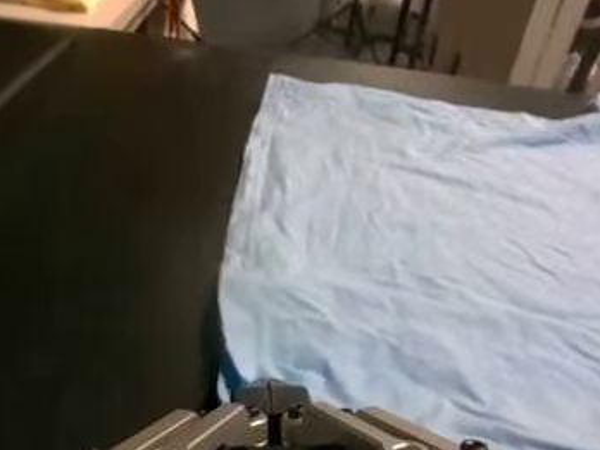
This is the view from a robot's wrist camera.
Q1. What's the front-to-back distance from the point at (x=193, y=302) to the T-shirt at (x=523, y=266), relative to the camera?
A1. 77 mm

Q2. What's the front-to-back distance from the point at (x=488, y=380) to the point at (x=335, y=119), relative to the camera?
A2. 232 mm

Q3. Check whether the distance from the camera to the point at (x=325, y=43) exceeds 1000 mm. Write 1 for yes and 0 for no.
A3. 1

